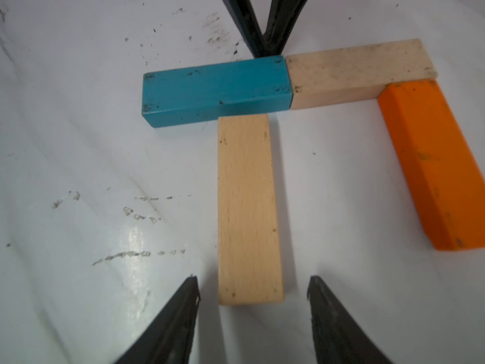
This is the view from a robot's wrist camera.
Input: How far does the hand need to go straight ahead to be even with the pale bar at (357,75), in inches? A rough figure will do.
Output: 3
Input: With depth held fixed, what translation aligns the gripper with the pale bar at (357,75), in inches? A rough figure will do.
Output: 2 right; 3 up
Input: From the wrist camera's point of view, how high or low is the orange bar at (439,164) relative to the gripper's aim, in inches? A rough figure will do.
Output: 2 up
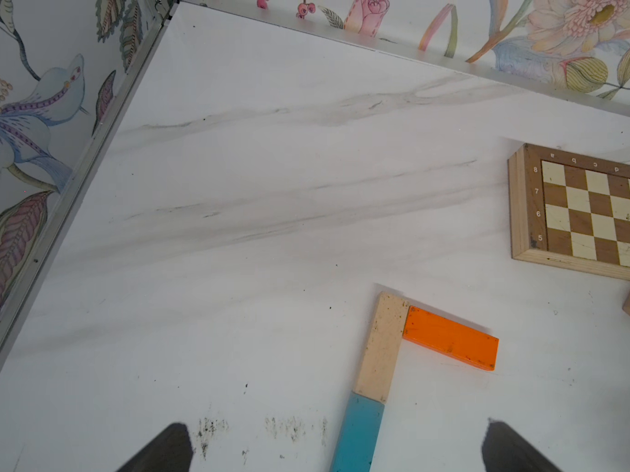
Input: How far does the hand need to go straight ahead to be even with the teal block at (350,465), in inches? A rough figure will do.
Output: 4
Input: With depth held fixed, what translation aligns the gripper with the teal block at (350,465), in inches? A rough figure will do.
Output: 0 right; 6 down
